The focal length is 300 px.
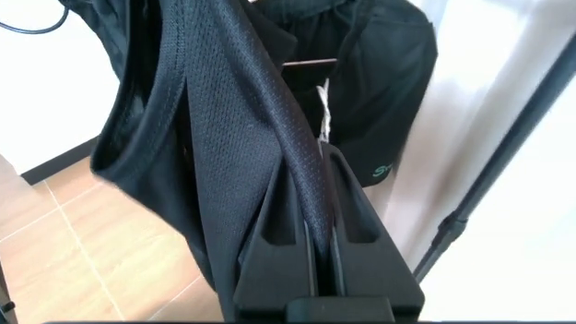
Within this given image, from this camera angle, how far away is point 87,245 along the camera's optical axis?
1213mm

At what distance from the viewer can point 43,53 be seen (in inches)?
48.31

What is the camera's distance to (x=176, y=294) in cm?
110.2

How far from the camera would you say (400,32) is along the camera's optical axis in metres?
0.46

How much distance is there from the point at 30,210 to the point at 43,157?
0.27 metres

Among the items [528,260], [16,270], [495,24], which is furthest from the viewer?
[16,270]

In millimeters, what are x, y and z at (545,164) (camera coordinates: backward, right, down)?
(-532, 466, 5)

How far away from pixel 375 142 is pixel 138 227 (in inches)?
43.95

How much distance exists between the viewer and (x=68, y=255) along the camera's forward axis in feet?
3.88

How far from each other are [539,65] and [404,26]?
0.710ft

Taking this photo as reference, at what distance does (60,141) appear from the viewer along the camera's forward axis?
1441mm

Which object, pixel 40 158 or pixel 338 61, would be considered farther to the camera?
pixel 40 158

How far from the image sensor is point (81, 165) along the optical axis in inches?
59.50

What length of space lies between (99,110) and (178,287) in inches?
39.66

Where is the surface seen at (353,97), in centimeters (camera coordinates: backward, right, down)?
(-53.2, 11.7, -11.5)

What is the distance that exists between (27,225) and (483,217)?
1711mm

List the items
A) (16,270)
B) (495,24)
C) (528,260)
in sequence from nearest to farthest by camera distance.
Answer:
(495,24), (528,260), (16,270)

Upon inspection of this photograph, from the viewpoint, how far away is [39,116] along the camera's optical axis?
1327 mm

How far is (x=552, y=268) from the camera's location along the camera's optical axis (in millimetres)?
626

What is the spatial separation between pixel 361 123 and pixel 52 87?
1.43 m

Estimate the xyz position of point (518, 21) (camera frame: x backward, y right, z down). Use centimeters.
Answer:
(-44.4, 34.8, -21.1)

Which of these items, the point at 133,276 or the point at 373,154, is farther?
the point at 133,276

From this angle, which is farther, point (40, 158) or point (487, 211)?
point (40, 158)
